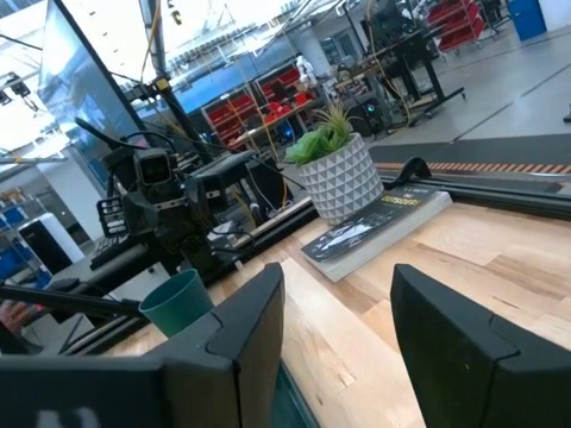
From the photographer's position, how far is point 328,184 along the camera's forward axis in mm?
676

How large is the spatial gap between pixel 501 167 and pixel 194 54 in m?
3.66

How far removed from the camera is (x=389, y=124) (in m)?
4.53

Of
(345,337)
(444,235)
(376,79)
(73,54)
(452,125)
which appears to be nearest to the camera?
(345,337)

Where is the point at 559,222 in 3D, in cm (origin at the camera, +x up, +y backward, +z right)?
(-1.0, -39.7, 29.5)

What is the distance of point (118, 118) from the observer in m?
1.02

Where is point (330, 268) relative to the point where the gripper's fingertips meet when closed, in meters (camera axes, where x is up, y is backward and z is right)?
(-0.055, -0.417, 0.047)

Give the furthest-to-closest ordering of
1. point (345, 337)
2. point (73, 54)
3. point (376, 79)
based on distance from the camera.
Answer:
point (376, 79) > point (73, 54) > point (345, 337)

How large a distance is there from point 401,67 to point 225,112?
2169 millimetres

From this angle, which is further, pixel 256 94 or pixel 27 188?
pixel 256 94

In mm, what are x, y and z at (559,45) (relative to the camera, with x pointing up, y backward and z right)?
(1931, -4231, 3145)

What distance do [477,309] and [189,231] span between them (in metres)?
0.70

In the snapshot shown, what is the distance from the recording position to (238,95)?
15.703 ft

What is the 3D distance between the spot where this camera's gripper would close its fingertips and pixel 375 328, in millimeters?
320

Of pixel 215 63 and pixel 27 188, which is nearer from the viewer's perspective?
pixel 27 188

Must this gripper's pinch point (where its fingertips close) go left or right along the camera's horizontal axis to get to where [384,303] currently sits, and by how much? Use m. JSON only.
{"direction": "right", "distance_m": 0.098}

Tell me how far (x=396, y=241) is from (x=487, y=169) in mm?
2381

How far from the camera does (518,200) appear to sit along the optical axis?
0.45m

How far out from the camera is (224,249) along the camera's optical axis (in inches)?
30.78

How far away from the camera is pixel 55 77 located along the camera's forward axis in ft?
4.02

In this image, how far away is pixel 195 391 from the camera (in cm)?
4.2

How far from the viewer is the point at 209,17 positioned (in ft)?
15.00

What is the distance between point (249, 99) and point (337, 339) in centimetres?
469.5

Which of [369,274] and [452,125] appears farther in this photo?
[452,125]

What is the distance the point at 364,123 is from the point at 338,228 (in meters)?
4.19

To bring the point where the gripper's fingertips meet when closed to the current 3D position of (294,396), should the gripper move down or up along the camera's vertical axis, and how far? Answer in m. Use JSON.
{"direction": "down", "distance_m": 0.155}

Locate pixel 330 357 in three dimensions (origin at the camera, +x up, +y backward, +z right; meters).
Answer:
(-0.150, -0.397, 0.047)
